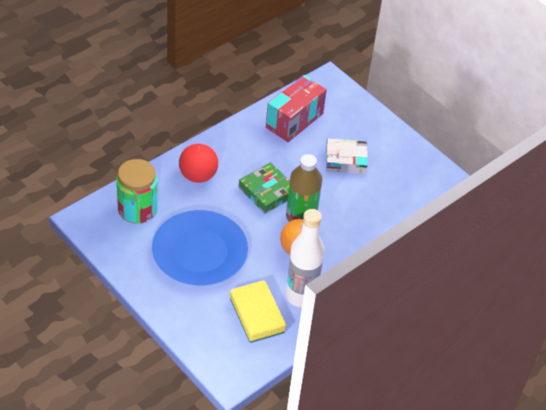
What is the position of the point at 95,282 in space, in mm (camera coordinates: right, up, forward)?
(-502, -219, 3337)

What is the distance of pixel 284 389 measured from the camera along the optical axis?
3.151 m

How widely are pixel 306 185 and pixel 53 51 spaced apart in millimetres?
1941

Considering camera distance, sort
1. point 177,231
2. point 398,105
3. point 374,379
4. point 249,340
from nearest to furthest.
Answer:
point 374,379 → point 249,340 → point 177,231 → point 398,105

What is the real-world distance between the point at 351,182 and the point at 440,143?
0.406 m

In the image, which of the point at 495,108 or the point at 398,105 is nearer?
the point at 495,108

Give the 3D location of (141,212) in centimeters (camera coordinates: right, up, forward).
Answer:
(-25.4, -1.4, 227.3)

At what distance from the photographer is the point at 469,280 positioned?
6.403ft

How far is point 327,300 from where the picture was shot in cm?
160.1

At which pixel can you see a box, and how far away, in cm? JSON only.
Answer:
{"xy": [295, 108], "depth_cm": 243.3}

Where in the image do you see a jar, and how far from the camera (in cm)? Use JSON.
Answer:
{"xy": [136, 191], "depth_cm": 223.1}

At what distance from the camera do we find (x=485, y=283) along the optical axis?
79.31 inches

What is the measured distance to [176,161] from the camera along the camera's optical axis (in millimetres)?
2419

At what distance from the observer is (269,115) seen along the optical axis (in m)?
2.462

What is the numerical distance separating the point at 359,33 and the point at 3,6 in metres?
1.236

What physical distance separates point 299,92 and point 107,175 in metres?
1.275

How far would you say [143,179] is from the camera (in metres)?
2.230

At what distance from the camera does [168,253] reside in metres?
2.252

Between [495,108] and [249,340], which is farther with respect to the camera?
[495,108]
